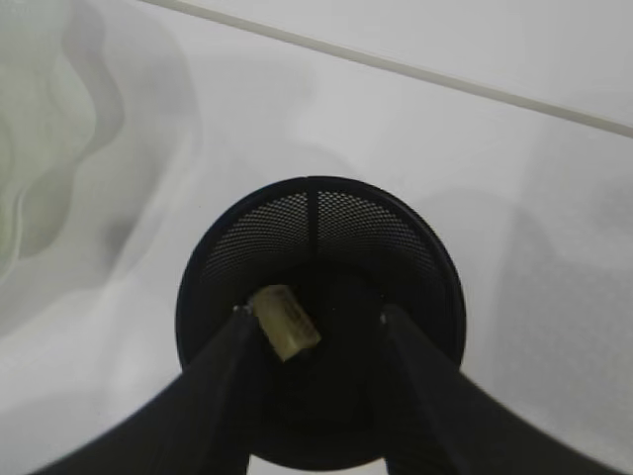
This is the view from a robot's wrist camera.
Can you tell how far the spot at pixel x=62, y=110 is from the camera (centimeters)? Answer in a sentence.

By my estimate, the spot at pixel x=62, y=110 is 25 cm from the camera.

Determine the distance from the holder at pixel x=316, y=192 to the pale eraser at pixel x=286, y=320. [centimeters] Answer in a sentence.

The holder at pixel x=316, y=192 and the pale eraser at pixel x=286, y=320 sit about 8 cm from each other.

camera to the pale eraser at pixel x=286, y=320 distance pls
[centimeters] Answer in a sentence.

The distance from the camera to the pale eraser at pixel x=286, y=320 is 22 cm.

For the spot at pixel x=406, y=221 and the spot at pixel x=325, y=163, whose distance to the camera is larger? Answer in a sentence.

As for the spot at pixel x=406, y=221 and the spot at pixel x=325, y=163, the farther away is the spot at pixel x=325, y=163.

